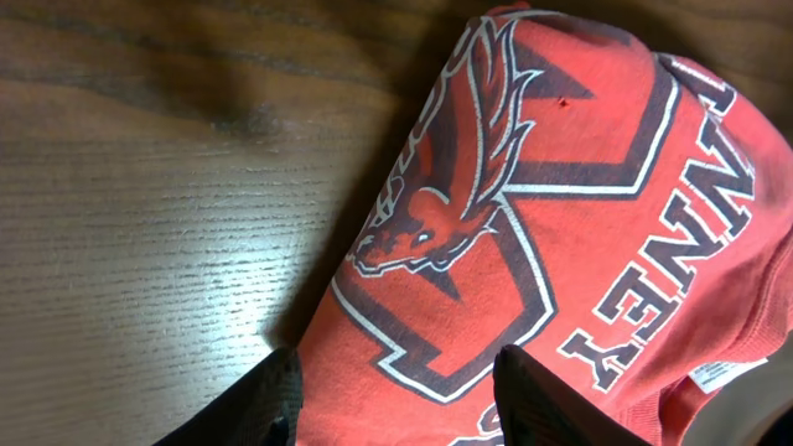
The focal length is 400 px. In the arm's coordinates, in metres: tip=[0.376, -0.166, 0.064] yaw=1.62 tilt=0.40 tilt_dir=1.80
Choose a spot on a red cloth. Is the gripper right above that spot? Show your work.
Red cloth: pixel (576, 236)
Where the gripper would land: (341, 270)
Error right in the image ≈ 0.077 m
Error up in the image ≈ 0.011 m
Image right, in the arm's axes = (cos(yaw), sin(yaw)) = (cos(1.62), sin(1.62)) = (-0.049, 0.999)
Image up, in the arm's axes = (-sin(yaw), cos(yaw)) = (-0.999, -0.049)
Move = error right · image right + error up · image up = 0.077 · (-0.049, 0.999) + 0.011 · (-0.999, -0.049) = (-0.015, 0.076) m
Target = tip + move = (0.376, -0.166) + (-0.015, 0.076) = (0.361, -0.090) m
Length of the move = √((-0.015)² + 0.076²) = 0.077 m
Lined up (within 0.02 m)? 0.077 ≥ 0.02, so no
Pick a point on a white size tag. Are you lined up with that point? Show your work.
White size tag: pixel (711, 376)
Where the gripper would land: (341, 270)
Error right in the image ≈ 0.191 m
Error up in the image ≈ -0.087 m
Image right, in the arm's axes = (cos(yaw), sin(yaw)) = (cos(1.62), sin(1.62)) = (-0.049, 0.999)
Image up, in the arm's axes = (-sin(yaw), cos(yaw)) = (-0.999, -0.049)
Move = error right · image right + error up · image up = 0.191 · (-0.049, 0.999) + (-0.087) · (-0.999, -0.049) = (0.078, 0.195) m
Target = tip + move = (0.376, -0.166) + (0.078, 0.195) = (0.454, 0.029) m
Length of the move = √(0.078² + 0.195²) = 0.210 m
Lined up (within 0.02 m)? 0.210 ≥ 0.02, so no
